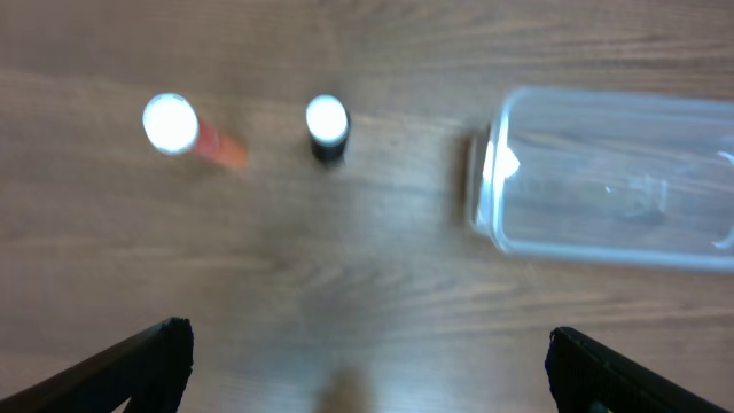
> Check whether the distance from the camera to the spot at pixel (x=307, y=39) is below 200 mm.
no
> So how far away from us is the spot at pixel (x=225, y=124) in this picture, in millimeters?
378 mm
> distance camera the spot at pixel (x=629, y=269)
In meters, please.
0.390 m
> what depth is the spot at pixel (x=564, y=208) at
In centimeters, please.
38.9 cm
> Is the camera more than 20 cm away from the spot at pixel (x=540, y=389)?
yes
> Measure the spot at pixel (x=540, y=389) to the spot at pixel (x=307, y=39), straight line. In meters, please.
0.435 m
